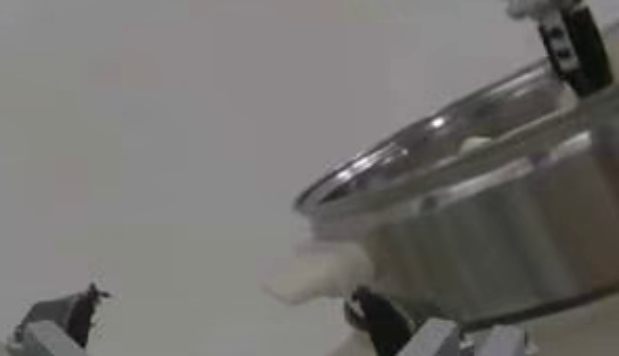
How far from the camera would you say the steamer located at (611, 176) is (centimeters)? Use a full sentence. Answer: The camera is separated from the steamer located at (611, 176) by 28.2 centimeters.
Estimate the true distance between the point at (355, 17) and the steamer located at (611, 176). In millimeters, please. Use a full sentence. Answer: In the real scene, the point at (355, 17) and the steamer located at (611, 176) are separated by 474 millimeters, point to point.
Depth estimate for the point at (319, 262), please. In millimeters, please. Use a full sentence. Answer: The estimated depth of the point at (319, 262) from the camera is 355 millimeters.
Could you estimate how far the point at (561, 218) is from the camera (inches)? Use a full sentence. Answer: The point at (561, 218) has a depth from the camera of 11.4 inches.
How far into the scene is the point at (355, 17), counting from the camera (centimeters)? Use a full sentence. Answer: The camera sees the point at (355, 17) at a depth of 72.1 centimeters.
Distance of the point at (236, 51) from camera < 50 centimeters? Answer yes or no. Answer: no
